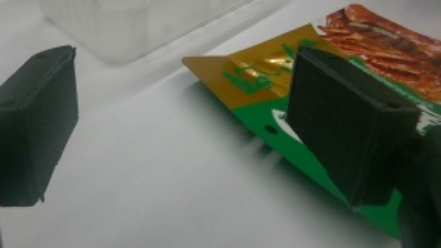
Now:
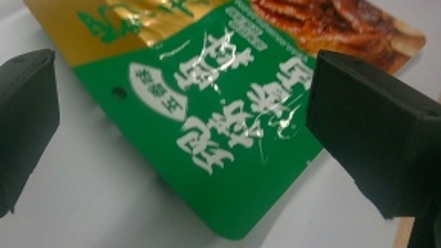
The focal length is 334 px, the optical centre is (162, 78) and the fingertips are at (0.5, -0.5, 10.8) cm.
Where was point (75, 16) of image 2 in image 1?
[221, 74]
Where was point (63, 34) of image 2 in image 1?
[217, 86]
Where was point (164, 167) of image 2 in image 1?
[322, 180]
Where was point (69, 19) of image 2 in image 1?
[217, 76]
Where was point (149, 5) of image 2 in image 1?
[273, 67]
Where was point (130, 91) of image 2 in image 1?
[279, 129]
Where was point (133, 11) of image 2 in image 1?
[261, 71]
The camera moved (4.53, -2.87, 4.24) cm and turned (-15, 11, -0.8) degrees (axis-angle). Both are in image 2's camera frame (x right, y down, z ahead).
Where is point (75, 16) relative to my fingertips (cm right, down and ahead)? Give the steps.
In image 1: (221, 74)
Lens distortion: small
Corrected for the turn = (221, 74) rotated by (15, -11, 0.8) degrees = (158, -15)
Shift in x = 158 − 75 = 83 px
Pixels from centre = 158 − 162 = -4 px
Depth = (focal length × move right − pixels from centre × move ahead) ÷ shift = (334 × 4.53 − (-4) × 4.24) ÷ 83 = (1513.02 − (-16.96)) ÷ 83 = 1529.98 ÷ 83 = 18.4 cm
Right of the camera = (x − centre x) × depth ÷ focal length = (75 − 162) × 18.4 ÷ 334 = -4.8 cm
Down from the camera = (y − centre y) × depth ÷ focal length = (16 − 78) × 18.4 ÷ 334 = -3.4 cm
From the fingertips = (right, down, depth) − fingertips = (-4.8, -3.4, 18.4) − (0.5, -0.5, 10.8) = (-5.3, -2.9, 7.6) cm
Is that point where the fingertips would close? no
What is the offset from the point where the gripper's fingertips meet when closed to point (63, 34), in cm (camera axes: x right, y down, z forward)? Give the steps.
In image 1: (217, 86)
Lens distortion: small
Corrected for the turn = (217, 86) rotated by (15, -11, 0.8) degrees = (153, -2)
Shift in x = 153 − 63 = 90 px
Pixels from centre = 153 − 162 = -9 px
Depth = (focal length × move right − pixels from centre × move ahead) ÷ shift = (334 × 4.53 − (-9) × 4.24) ÷ 90 = (1513.02 − (-38.16)) ÷ 90 = 1551.18 ÷ 90 = 17.2 cm
Right of the camera = (x − centre x) × depth ÷ focal length = (63 − 162) × 17.2 ÷ 334 = -5.1 cm
Down from the camera = (y − centre y) × depth ÷ focal length = (34 − 78) × 17.2 ÷ 334 = -2.3 cm
From the fingertips = (right, down, depth) − fingertips = (-5.1, -2.3, 17.2) − (0.5, -0.5, 10.8) = (-5.6, -1.8, 6.4) cm
Is that point where the fingertips would close? no
